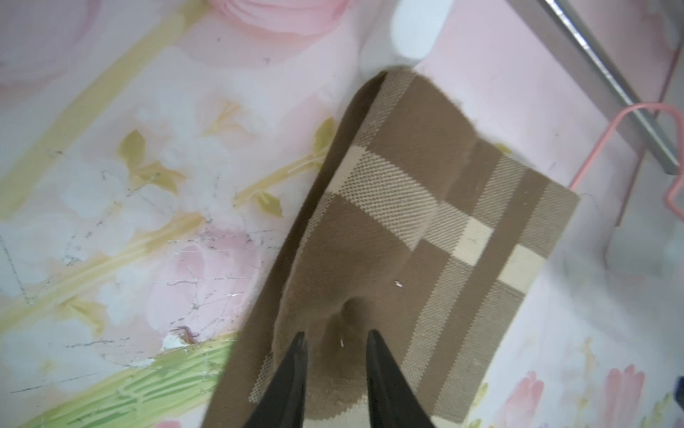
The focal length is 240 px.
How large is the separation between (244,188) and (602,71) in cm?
31.8

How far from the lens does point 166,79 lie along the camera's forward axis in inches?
5.51

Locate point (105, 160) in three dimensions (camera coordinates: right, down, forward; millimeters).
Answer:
(-131, -26, 134)

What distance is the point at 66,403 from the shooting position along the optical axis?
0.136 metres

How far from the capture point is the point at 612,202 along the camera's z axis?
292 mm

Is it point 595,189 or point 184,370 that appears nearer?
point 184,370

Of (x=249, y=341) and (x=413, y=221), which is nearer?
(x=413, y=221)

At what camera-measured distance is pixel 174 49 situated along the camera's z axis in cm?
14.0

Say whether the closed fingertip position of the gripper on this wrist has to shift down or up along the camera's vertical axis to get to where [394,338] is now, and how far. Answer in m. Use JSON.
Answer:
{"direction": "down", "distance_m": 0.043}

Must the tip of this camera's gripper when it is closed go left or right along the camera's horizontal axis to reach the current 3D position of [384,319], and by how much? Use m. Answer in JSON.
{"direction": "right", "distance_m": 0.035}

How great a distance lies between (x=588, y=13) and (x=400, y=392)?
0.395m

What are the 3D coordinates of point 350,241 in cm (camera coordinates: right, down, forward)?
(0.7, 1.7, 13.5)

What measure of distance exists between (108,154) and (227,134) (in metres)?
0.064

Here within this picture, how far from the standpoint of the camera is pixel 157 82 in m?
0.139

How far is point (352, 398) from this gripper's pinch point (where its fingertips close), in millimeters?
48

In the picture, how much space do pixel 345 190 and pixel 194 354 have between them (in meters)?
0.139

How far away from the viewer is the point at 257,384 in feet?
0.538

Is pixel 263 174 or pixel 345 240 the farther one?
pixel 263 174

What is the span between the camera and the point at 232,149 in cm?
15.4

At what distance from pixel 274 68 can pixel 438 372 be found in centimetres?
24.7

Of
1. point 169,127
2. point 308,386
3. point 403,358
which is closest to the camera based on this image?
point 308,386

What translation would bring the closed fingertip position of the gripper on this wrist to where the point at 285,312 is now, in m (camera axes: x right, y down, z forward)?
(-0.030, 0.004, 0.038)

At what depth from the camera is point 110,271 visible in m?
0.138

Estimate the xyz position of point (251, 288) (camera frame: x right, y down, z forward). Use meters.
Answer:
(-0.059, 0.051, 0.163)

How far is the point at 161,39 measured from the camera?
138mm

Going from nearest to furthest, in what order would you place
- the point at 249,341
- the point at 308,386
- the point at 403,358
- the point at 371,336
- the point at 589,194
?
the point at 371,336, the point at 308,386, the point at 249,341, the point at 403,358, the point at 589,194

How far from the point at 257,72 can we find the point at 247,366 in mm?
184
